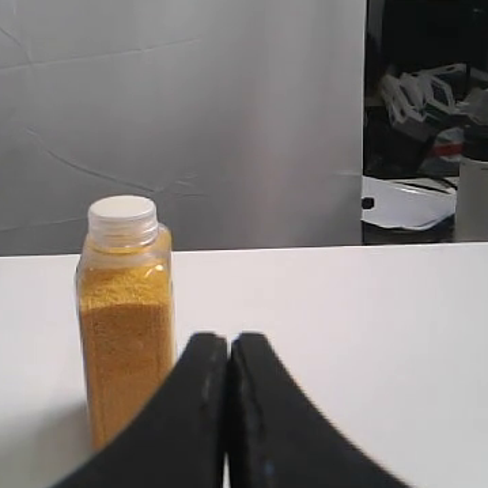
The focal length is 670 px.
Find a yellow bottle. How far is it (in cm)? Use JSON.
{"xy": [124, 318], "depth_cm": 37.4}
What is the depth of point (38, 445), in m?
0.44
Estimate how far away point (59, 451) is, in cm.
43.5
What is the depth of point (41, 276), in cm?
67.0
